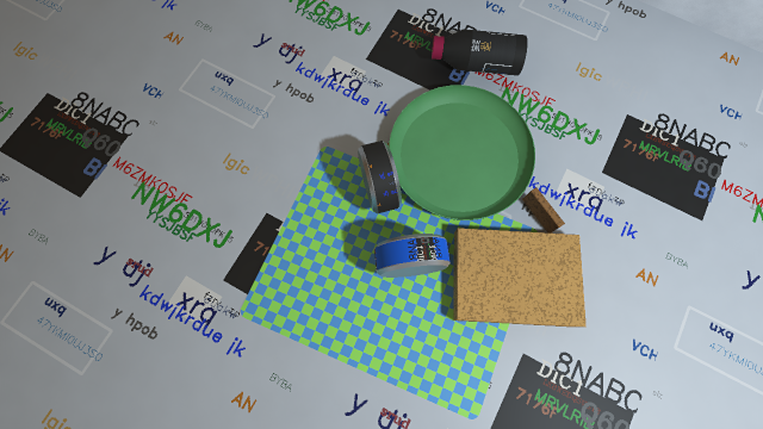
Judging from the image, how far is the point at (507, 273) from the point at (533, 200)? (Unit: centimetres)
10
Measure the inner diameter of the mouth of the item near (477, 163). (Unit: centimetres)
19
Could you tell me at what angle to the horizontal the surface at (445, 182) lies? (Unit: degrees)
0
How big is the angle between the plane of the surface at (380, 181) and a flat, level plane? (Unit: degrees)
27
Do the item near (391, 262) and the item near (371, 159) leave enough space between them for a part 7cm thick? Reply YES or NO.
NO.
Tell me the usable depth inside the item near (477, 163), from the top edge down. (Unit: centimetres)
2
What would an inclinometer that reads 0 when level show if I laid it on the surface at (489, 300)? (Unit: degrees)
0
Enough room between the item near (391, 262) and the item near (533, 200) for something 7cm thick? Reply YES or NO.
YES.
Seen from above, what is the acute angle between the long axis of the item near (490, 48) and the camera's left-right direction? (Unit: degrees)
6
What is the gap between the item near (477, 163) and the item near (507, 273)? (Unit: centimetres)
1
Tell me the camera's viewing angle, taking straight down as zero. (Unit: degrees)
16
